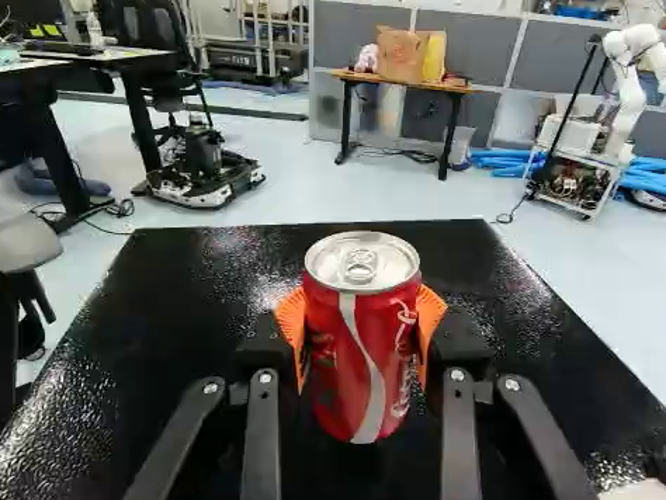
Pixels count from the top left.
farther object (the brown bag at (401, 54) | the desk at (152, 54)):
The brown bag
viewer distance to the wooden table at (450, 89):
2.17 m
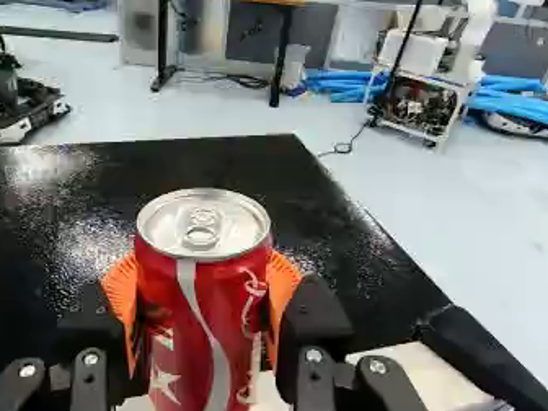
farther object (the spot at (56, 10) | the spot at (36, 97)):
The spot at (56, 10)
viewer distance to the upright red can at (204, 336):
0.16 m
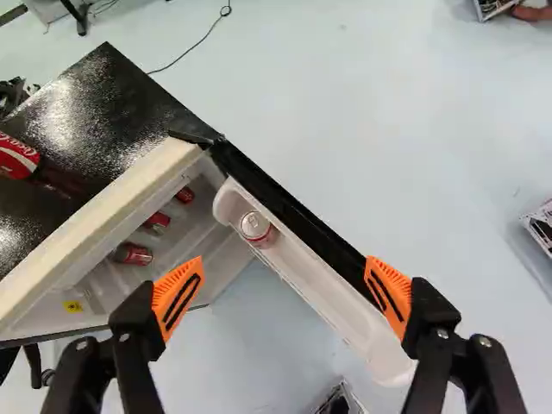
farther object (the fridge at (99, 108) | the spot at (344, 225)):
The spot at (344, 225)
viewer distance to the red can at (258, 228):
0.34 m
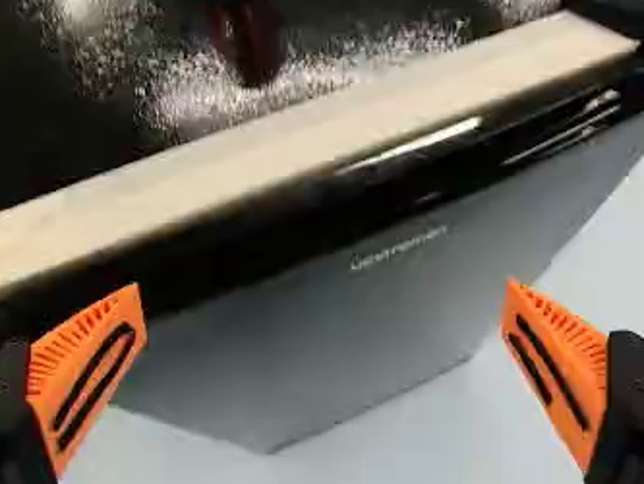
farther object (the spot at (354, 272) | the spot at (155, 452)):
The spot at (155, 452)
viewer distance to the spot at (159, 14):
0.34 m
